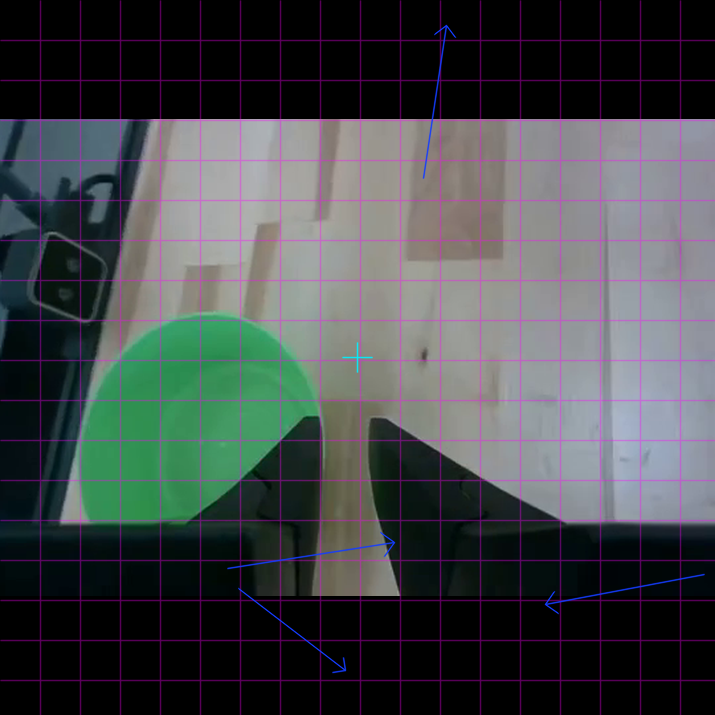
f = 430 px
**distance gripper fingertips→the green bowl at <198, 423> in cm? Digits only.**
14.3

